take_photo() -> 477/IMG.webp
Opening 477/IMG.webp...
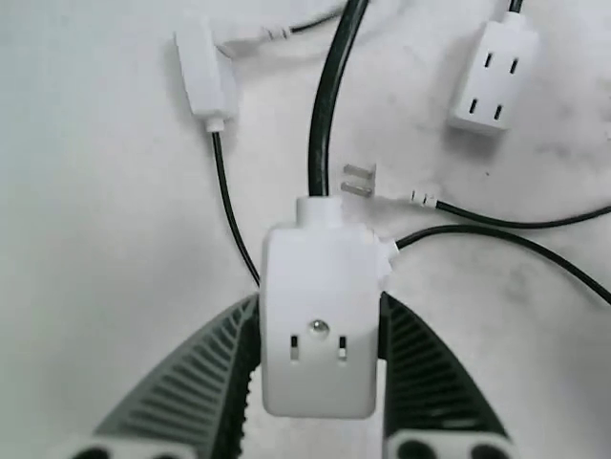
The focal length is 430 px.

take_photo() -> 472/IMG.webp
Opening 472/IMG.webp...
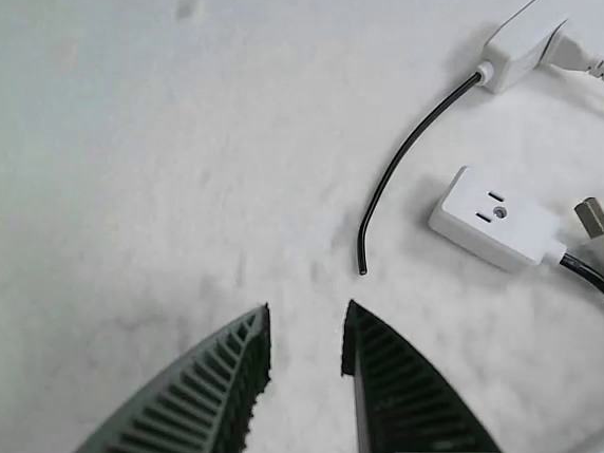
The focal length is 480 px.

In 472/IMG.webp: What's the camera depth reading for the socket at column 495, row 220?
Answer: 209 millimetres
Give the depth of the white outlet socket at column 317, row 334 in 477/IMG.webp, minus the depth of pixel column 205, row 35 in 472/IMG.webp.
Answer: -189 millimetres
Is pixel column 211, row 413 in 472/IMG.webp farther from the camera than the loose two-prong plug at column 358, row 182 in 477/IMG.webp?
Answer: Nope
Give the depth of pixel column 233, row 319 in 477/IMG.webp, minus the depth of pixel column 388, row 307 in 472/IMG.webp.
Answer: -103 millimetres
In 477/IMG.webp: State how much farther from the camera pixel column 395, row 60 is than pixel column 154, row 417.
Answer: 148 millimetres
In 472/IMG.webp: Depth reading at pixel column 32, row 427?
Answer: 203 millimetres
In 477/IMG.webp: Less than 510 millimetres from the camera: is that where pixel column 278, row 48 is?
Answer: Yep
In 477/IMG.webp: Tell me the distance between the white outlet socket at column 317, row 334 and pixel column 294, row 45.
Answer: 179 millimetres
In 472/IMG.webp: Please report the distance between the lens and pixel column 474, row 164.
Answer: 246 millimetres
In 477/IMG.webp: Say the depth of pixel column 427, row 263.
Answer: 244 millimetres
